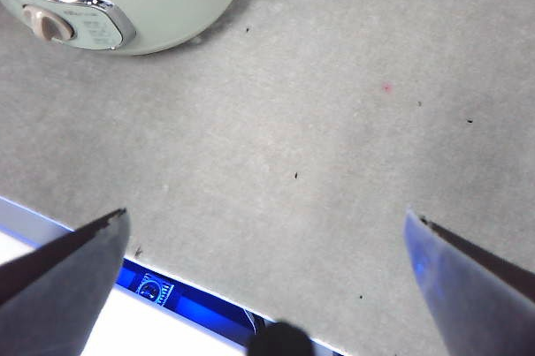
Along the gripper's own up/down axis, how far is the pot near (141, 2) from the gripper's pointing line? Answer in a sentence.
The pot is 62 millimeters up.
The pot, relative to the gripper: left side or right side? Tell me briefly.
Left, that's it.
Along the approach direction, how far must the gripper still advance to reach the pot? Tell me briefly.
Looks like 223 millimeters.
